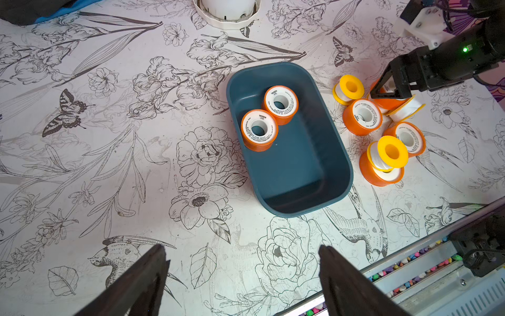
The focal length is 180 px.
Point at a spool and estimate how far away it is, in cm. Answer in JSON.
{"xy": [256, 119], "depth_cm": 33.4}
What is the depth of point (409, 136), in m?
0.368
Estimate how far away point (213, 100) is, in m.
0.364
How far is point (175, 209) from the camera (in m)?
0.296
